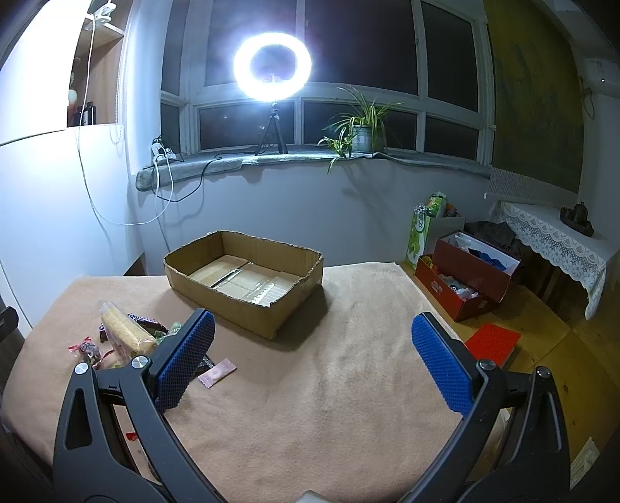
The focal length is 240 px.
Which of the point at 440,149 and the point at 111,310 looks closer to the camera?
the point at 111,310

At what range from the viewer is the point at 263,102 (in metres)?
1.316

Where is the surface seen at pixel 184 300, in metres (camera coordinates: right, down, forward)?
(-0.226, 0.099, 0.372)

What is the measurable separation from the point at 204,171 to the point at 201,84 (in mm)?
939

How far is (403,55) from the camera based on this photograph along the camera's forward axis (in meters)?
1.224

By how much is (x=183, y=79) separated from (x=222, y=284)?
1.449 metres

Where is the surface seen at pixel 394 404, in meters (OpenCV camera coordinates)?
(0.091, 0.178, 0.208)

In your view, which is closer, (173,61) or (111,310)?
(111,310)

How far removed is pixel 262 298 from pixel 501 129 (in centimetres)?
115.5

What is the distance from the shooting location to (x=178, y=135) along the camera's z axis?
3.995ft

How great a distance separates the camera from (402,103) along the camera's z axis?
136.1 centimetres

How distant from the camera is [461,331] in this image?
0.604 meters

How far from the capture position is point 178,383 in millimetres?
67

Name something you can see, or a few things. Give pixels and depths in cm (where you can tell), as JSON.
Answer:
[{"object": "pink sachet", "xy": [217, 372], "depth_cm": 24.8}, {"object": "cardboard box", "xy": [243, 279], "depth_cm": 43.4}, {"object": "potted plant", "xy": [362, 133], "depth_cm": 73.8}, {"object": "ring light", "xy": [272, 64]}]

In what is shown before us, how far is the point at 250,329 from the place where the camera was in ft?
1.020

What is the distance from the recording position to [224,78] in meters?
1.175

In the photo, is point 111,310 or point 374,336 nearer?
point 111,310

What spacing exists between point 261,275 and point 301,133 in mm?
1246
